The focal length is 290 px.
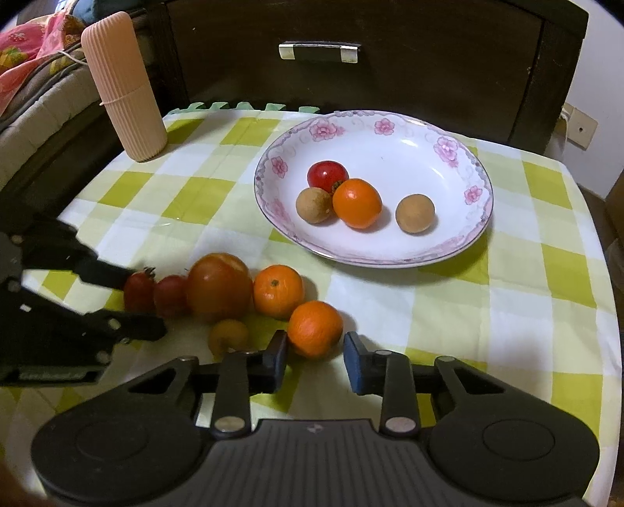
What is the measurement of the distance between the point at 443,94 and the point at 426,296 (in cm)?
22.7

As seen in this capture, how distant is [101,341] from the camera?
0.368 ft

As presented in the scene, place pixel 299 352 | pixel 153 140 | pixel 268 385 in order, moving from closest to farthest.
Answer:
pixel 268 385, pixel 299 352, pixel 153 140

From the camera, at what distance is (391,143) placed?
254 mm

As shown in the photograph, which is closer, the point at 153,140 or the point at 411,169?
the point at 411,169

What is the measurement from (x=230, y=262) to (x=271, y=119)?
0.750ft

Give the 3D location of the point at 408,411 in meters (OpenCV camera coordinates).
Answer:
(0.023, 0.034, 0.063)

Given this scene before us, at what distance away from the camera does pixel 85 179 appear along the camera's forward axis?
29.1cm

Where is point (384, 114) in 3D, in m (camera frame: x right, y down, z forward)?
(0.069, -0.153, 0.248)

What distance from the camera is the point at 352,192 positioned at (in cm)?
19.0

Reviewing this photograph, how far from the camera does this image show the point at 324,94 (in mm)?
305

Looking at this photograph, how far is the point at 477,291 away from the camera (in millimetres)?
180

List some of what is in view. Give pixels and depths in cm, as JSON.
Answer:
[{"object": "plate", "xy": [482, 218], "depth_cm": 17.1}]

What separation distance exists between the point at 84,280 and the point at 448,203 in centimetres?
27.2

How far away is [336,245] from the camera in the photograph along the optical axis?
0.655 ft

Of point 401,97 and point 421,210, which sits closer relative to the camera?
point 421,210

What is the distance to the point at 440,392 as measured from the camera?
78 mm

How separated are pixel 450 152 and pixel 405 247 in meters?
0.11
